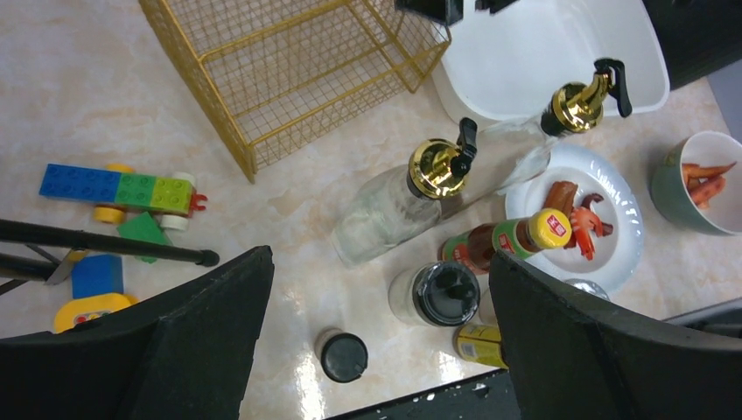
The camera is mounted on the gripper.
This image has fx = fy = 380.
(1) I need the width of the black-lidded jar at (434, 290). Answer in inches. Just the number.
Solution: 2.3
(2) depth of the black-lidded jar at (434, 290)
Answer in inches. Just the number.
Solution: 13.8
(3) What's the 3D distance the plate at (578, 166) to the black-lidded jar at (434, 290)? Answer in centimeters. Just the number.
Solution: 31.9
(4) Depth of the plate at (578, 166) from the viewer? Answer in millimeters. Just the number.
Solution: 526
